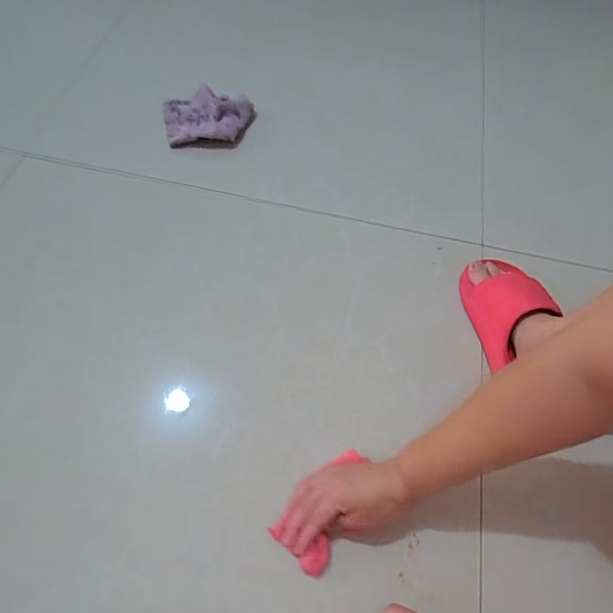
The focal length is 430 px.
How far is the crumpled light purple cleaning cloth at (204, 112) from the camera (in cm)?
80.0
